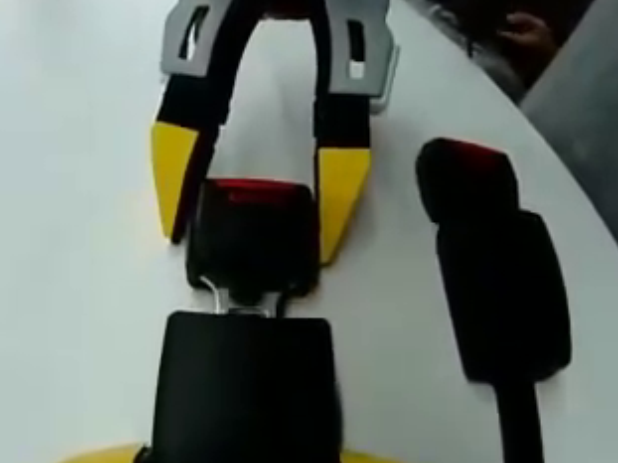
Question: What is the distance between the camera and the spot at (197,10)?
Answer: about 16.0 centimetres

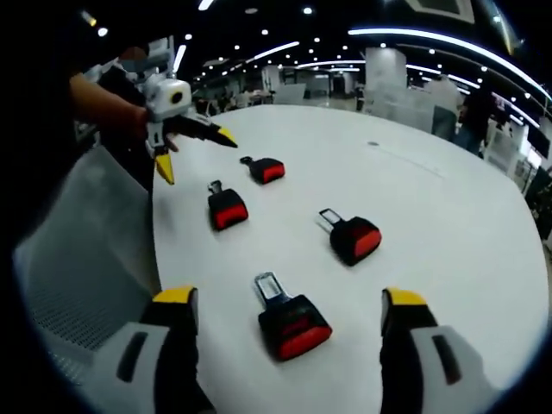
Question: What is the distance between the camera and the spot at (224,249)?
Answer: about 21.4 centimetres

